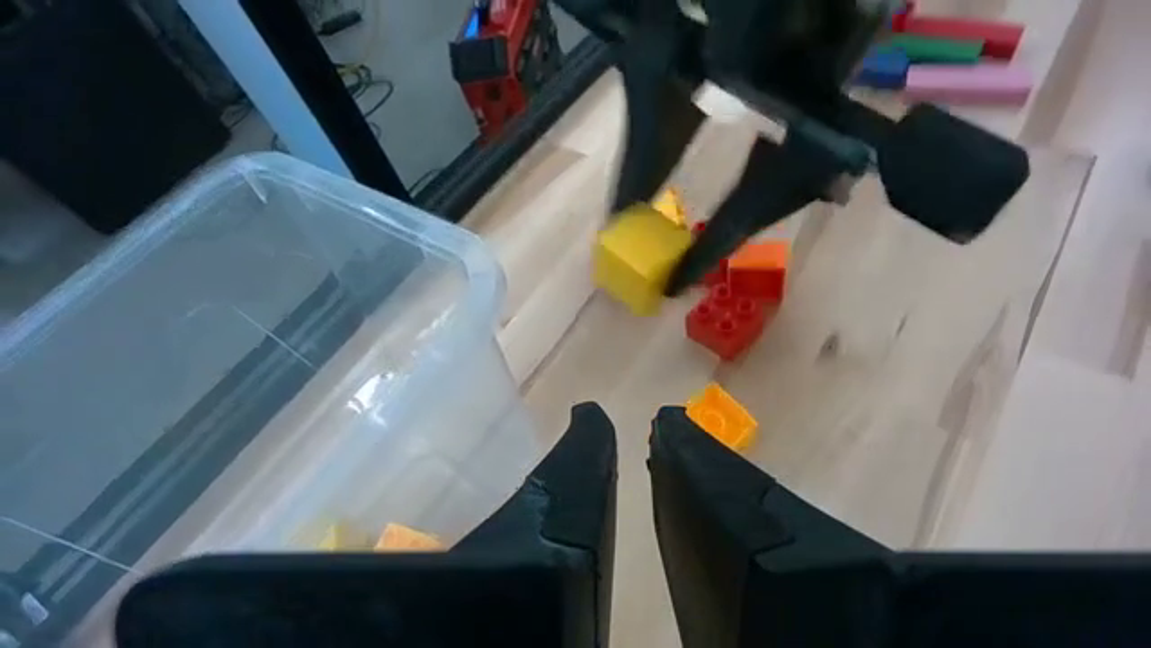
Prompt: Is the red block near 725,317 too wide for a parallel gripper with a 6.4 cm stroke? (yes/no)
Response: no

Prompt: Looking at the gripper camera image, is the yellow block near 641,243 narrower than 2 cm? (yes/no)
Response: no

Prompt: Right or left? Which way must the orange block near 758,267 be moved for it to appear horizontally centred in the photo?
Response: left

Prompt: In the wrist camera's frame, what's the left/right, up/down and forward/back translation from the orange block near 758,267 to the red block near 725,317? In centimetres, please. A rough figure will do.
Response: left: 2 cm, down: 3 cm, back: 0 cm

